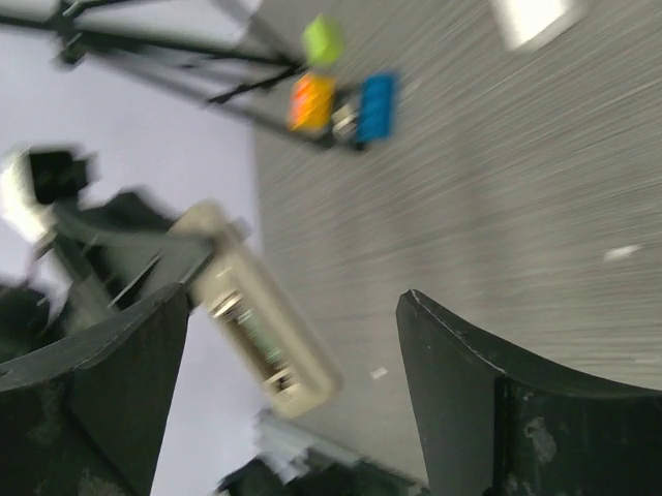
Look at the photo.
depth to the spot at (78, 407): 76 mm.
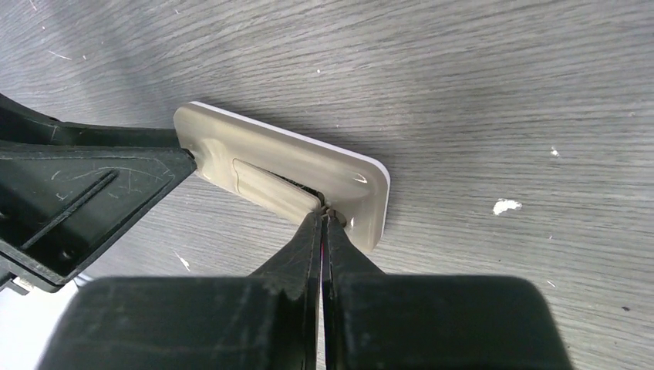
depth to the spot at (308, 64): 153 mm.
